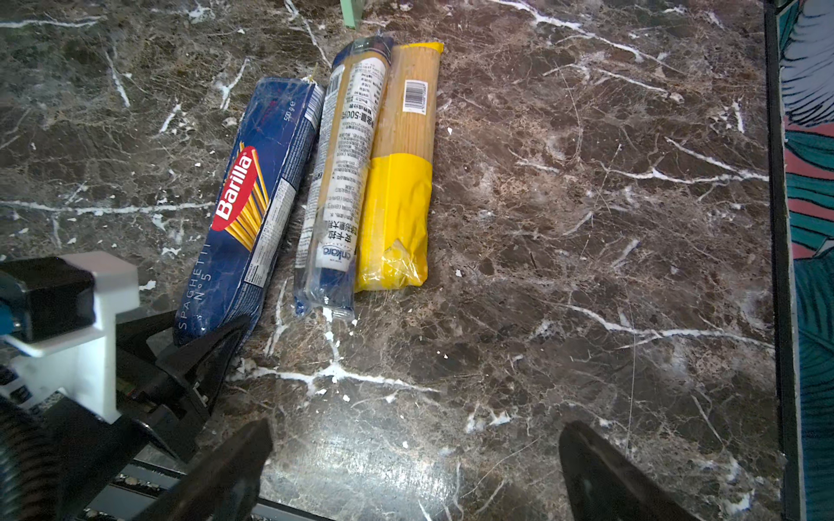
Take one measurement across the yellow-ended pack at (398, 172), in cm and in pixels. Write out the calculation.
Real span ~ 25.6 cm
Edge pixels: (390, 288), (408, 45)
Span in pixels = sqrt((408 - 390)**2 + (288 - 45)**2) = 244 px
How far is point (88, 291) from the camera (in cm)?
15.0
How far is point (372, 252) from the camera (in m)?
0.273
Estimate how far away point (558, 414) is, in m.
0.275
